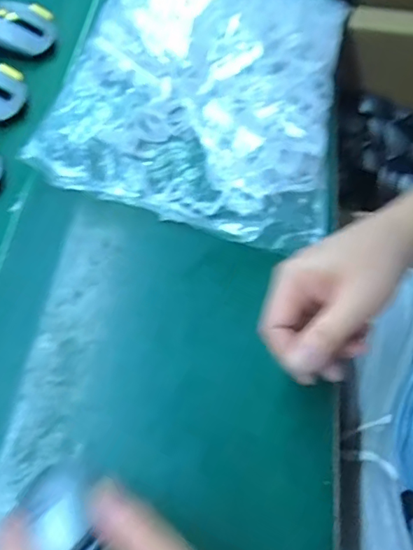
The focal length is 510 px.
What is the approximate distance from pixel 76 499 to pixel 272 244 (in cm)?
26.3

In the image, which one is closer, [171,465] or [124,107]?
[171,465]

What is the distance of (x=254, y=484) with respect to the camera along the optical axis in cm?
38.7

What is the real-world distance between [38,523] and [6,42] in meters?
0.52

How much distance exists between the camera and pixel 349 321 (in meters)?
0.34

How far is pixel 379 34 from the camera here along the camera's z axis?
76.6 centimetres

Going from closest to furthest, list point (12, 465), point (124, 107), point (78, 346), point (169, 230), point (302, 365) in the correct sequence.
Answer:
point (302, 365) → point (12, 465) → point (78, 346) → point (169, 230) → point (124, 107)

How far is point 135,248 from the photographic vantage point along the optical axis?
1.518 ft

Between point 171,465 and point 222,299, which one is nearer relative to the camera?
point 171,465

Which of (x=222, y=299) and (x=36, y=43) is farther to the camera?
(x=36, y=43)

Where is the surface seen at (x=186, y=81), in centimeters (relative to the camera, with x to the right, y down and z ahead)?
(-2.1, -20.7, 52.9)

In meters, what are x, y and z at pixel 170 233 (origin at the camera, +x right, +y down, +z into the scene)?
(-0.034, -0.040, 0.469)

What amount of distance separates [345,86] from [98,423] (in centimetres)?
70.6

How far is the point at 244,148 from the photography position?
49.2 centimetres

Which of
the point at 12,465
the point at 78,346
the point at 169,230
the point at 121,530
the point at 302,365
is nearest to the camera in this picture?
the point at 121,530

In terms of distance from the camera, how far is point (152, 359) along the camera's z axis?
41.5cm

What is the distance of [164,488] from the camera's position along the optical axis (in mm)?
384

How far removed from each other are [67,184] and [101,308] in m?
0.12

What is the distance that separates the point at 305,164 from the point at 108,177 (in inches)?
7.62

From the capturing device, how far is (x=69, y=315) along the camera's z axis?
1.414ft

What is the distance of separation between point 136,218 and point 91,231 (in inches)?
1.72

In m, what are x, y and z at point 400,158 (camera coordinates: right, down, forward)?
(0.323, -0.195, 0.836)

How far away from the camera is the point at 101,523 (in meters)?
0.28
